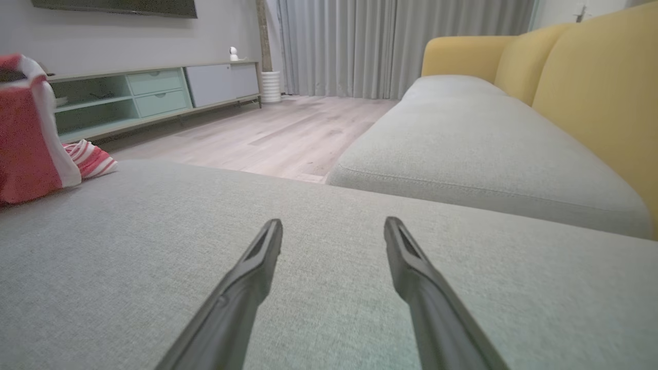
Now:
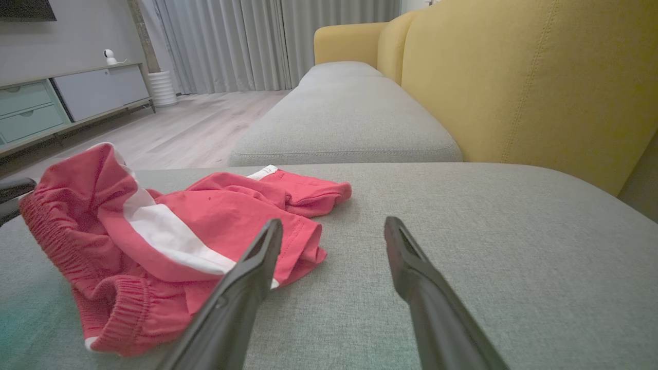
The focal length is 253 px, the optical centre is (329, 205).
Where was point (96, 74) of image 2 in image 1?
[220, 68]
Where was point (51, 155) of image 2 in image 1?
[172, 133]
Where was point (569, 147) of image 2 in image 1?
out of view
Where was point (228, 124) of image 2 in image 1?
[323, 127]
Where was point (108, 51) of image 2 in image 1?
[232, 48]
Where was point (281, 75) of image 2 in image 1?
[382, 84]
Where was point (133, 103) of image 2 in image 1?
[245, 97]
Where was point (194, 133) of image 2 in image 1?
[291, 132]
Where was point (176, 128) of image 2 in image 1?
[276, 125]
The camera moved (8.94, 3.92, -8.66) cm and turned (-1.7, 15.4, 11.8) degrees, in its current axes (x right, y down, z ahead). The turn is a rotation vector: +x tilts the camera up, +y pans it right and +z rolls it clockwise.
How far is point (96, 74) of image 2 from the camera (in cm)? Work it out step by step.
Same point in image 1: (220, 68)
Lens distortion: too large to triangulate
Depth by eye: about 198.8 cm
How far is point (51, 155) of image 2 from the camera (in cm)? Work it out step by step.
Same point in image 1: (172, 133)
Lens distortion: too large to triangulate
Depth by eye: about 172.2 cm
